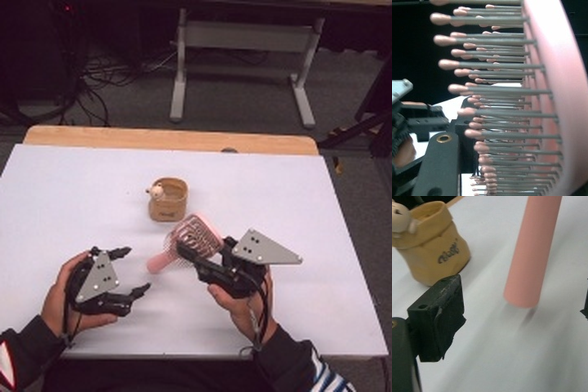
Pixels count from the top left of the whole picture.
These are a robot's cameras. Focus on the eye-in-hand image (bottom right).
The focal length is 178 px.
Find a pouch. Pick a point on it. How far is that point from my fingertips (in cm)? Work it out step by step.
Where the fingertips would meet: at (528, 304), depth ~ 11.2 cm
Pouch: at (435, 245), depth ~ 20.1 cm
Forward = object depth - fingertip depth = 20.1 - 11.2 = 8.9 cm
Right of the fingertips ~ -9.8 cm
Down from the fingertips ~ -6.2 cm
Distance = sqrt(forward**2 + right**2 + down**2) = sqrt(8.9**2 + (-9.8)**2 + (-6.2)**2) = 14.6 cm
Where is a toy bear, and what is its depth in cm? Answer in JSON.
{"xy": [393, 217], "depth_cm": 16.4}
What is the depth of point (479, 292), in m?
0.21
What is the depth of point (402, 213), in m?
0.17
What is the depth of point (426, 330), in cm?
7.4
